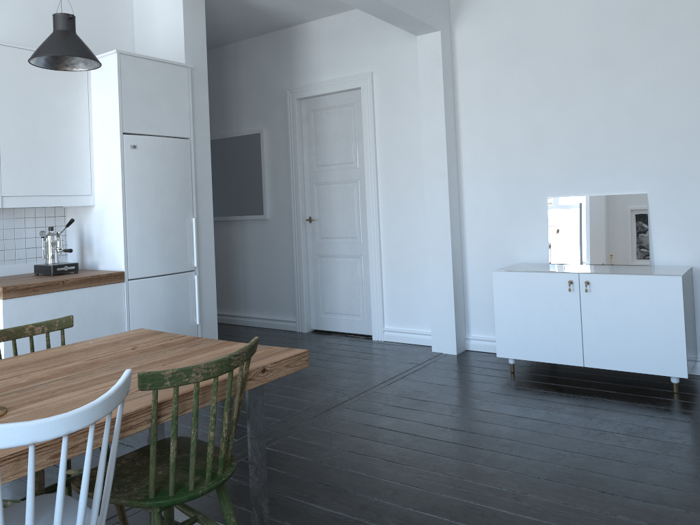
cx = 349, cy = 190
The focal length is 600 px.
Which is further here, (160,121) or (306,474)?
(160,121)

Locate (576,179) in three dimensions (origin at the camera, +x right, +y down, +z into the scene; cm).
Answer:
(170, -8, 452)

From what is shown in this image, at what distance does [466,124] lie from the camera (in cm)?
503

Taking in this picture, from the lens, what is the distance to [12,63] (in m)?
3.82

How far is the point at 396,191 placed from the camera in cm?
543

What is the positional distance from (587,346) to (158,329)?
9.52ft

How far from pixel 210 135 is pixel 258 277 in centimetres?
172

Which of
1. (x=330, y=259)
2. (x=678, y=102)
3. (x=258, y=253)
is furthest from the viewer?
(x=258, y=253)

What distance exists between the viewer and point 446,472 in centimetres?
278

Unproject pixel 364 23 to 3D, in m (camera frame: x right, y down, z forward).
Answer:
(0.13, -1.56, 5.62)

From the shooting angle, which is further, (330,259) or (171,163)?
(330,259)

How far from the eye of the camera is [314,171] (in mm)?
6048

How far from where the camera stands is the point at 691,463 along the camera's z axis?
275 cm

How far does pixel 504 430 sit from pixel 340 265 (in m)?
2.83

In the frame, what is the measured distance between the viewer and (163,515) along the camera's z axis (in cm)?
247

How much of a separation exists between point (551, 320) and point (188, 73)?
3.17 metres

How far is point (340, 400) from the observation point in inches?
152

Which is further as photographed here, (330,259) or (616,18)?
(330,259)

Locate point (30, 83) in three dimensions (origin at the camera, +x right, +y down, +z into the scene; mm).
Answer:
(-2072, -694, 3903)

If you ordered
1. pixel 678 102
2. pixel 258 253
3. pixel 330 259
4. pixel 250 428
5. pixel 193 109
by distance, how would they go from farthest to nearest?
pixel 258 253, pixel 330 259, pixel 193 109, pixel 678 102, pixel 250 428

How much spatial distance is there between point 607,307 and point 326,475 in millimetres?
2142

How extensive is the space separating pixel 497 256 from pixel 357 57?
7.42 ft

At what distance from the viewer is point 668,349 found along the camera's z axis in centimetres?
367
